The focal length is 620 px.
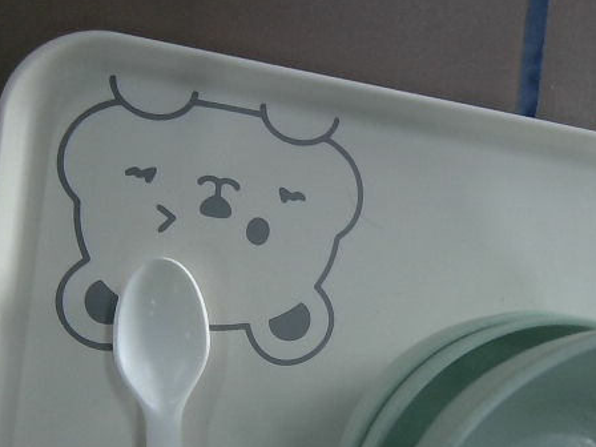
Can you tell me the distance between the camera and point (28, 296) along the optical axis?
0.220 metres

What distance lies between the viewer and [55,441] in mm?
218

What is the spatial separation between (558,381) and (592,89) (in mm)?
145

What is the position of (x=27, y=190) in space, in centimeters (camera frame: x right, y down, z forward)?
(-9.3, -1.1, 22.0)

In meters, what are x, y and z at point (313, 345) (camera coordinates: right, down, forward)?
(0.006, 0.047, 0.239)

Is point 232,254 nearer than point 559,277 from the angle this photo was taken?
Yes

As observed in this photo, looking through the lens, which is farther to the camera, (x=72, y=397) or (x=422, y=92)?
(x=422, y=92)

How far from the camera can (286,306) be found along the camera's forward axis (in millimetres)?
237

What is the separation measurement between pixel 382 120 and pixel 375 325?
82 mm

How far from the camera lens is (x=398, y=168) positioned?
0.248 meters

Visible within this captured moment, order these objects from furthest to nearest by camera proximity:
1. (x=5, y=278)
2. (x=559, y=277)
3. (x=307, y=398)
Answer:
(x=559, y=277)
(x=307, y=398)
(x=5, y=278)

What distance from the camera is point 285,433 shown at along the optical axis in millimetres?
234

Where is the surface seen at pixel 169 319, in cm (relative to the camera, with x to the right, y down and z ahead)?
(-4.5, 3.4, 22.1)

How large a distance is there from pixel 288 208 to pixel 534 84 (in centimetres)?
12.0

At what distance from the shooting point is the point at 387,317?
0.804 feet

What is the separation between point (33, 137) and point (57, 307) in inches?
2.34

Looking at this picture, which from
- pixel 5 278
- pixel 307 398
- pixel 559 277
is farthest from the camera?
pixel 559 277

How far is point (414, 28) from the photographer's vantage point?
254mm

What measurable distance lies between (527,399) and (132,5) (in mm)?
193

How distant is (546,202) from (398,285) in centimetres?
7.5

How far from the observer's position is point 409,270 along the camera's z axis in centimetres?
24.8

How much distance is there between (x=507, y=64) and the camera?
261 millimetres

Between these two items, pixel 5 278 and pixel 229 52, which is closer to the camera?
pixel 5 278
